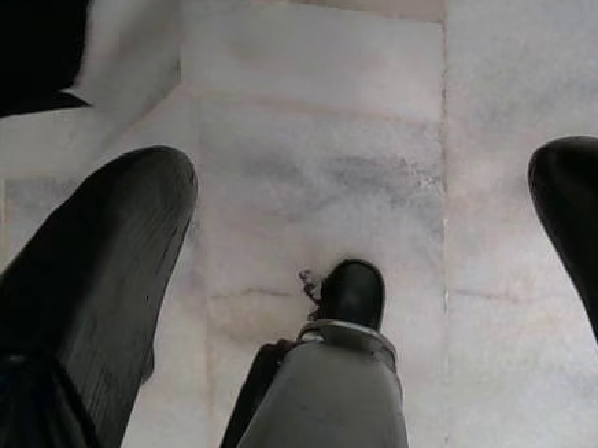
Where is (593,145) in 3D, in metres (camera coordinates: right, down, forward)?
(0.051, -0.013, 0.094)

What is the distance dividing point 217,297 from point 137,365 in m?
0.58

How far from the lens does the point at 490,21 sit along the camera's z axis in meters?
0.58

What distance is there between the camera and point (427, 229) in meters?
0.61

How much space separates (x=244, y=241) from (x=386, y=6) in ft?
1.01

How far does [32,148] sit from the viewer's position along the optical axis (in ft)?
2.20

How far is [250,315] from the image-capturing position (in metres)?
0.65

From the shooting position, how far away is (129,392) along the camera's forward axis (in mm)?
78

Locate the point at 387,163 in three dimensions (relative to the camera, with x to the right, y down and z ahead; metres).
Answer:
(0.098, -0.067, 0.610)

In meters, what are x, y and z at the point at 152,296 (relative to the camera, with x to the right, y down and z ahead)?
(-0.022, 0.011, 0.084)

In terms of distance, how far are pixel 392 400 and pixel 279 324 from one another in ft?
1.21

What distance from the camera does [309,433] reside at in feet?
0.65

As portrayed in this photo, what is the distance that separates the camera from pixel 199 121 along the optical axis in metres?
0.63

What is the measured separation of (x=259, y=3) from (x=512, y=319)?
45.0 centimetres

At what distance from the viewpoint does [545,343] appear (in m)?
0.61

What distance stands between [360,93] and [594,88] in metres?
0.25

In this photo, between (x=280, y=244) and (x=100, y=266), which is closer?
(x=100, y=266)

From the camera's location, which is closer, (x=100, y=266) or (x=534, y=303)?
(x=100, y=266)

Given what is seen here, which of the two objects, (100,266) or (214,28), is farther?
(214,28)

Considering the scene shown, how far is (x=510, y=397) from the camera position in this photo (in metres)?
0.62

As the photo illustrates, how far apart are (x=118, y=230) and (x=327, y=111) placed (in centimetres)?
55.8
